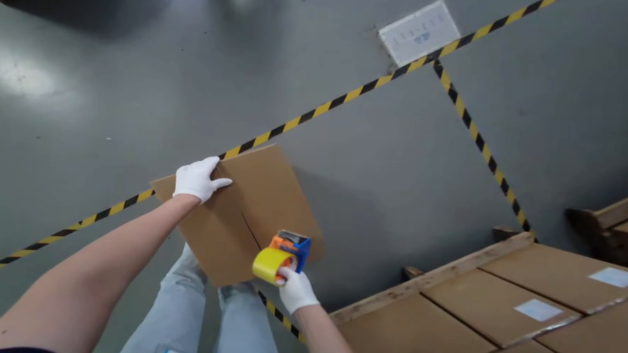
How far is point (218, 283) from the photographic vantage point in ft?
1.84

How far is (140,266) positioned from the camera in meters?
0.25

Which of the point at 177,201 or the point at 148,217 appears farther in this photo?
the point at 177,201

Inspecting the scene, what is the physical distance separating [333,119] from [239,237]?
0.81 meters

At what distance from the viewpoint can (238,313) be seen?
0.54 m

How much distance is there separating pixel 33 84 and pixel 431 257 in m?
2.19

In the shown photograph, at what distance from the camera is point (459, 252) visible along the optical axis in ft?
5.30

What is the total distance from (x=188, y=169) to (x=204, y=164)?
1.64 inches

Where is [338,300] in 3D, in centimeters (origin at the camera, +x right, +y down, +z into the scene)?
(11.7, 86.4, 122.2)

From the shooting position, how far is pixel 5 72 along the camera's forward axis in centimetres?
54.8

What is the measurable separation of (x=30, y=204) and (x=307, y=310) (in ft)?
4.06

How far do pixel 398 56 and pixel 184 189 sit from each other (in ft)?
3.81

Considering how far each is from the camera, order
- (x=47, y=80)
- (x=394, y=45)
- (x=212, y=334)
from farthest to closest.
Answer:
(x=394, y=45), (x=47, y=80), (x=212, y=334)

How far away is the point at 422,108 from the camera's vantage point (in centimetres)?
126.1

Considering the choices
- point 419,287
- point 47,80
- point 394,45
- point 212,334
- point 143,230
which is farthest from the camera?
point 419,287

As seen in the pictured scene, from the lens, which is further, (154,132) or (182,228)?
(154,132)

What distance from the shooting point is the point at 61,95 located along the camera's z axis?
649 millimetres

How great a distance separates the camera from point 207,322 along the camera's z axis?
51.2cm

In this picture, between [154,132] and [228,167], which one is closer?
[228,167]

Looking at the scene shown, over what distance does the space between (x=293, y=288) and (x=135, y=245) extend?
32.3 cm

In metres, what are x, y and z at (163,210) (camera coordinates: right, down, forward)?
(-0.267, 0.081, 0.343)

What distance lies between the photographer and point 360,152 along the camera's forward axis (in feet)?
3.85

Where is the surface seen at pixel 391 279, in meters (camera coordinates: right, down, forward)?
(0.397, 0.758, 1.390)
